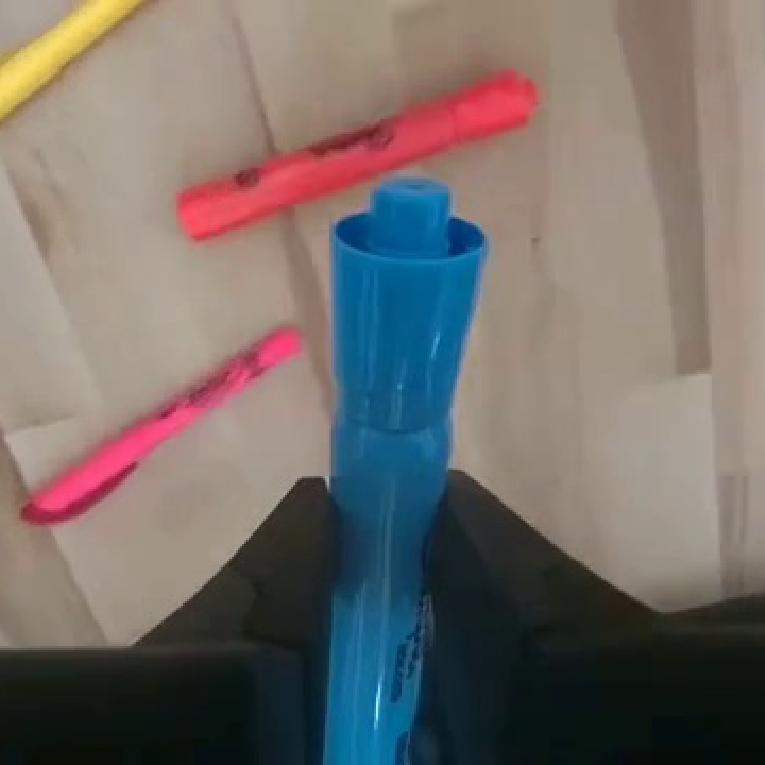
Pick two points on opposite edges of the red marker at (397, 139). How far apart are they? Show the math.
Physical size ≈ 12.0 cm
Edge pixels: (182, 217), (536, 90)
Size in pixels = sqrt((536 - 182)^2 + (217 - 90)^2) = 376 px
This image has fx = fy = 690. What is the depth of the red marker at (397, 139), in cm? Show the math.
Depth = focal length * physical size / size in pixels = 690 * 12.0 / 376 = 22.0 cm
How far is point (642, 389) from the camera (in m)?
0.27
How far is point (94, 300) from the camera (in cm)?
25.6
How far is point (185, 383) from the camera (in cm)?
26.9
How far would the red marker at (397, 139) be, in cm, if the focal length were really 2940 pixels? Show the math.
Depth = focal length * physical size / size in pixels = 2940 * 12.0 / 376 = 93.8 cm
